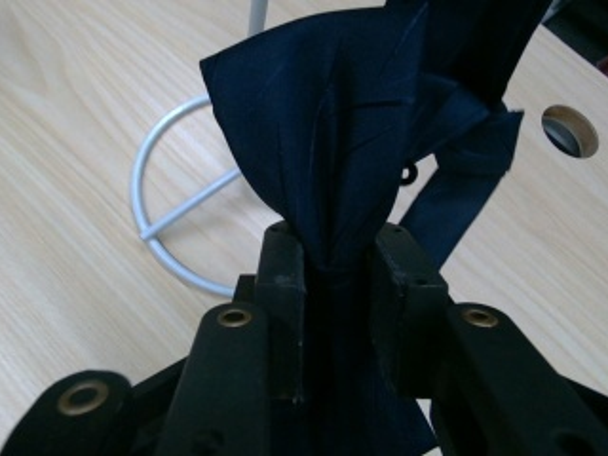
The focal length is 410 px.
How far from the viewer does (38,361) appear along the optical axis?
0.191 meters

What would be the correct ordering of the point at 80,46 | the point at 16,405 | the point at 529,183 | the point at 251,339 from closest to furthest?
the point at 251,339 < the point at 16,405 < the point at 80,46 < the point at 529,183

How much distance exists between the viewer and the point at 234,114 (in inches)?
3.42

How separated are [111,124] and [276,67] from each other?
197 mm

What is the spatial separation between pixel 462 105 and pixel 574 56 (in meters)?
0.348

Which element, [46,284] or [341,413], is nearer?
[341,413]

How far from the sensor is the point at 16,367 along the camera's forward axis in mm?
189

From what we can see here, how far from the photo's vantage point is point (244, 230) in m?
0.237

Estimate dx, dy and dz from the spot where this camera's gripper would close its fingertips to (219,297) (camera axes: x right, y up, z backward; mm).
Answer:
(-52, -31, -107)

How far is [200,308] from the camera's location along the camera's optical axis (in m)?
0.216

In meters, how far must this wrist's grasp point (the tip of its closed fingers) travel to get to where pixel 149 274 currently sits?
0.138

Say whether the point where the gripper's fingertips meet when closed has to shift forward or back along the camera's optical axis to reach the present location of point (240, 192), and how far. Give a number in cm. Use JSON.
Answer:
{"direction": "forward", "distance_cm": 13.2}

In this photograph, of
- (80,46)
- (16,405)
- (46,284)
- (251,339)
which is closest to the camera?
(251,339)

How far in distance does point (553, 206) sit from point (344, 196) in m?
0.260

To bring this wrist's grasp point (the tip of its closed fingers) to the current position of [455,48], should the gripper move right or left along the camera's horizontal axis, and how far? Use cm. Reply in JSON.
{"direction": "right", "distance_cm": 2.6}

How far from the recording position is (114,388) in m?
0.059

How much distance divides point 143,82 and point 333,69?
0.214 metres

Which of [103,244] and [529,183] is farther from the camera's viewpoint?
[529,183]

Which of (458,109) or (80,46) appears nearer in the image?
(458,109)

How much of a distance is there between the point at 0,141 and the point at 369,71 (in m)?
0.233

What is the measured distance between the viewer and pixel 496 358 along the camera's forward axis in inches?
2.43

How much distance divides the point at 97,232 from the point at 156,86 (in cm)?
10.2

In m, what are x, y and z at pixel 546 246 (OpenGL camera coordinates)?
(0.161, -0.012, -0.276)

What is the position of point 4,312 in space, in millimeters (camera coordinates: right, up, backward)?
(-145, -41, -196)

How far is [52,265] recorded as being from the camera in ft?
0.683

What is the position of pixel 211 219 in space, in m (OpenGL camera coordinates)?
(-0.053, 0.005, -0.235)

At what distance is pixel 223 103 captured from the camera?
0.285 ft
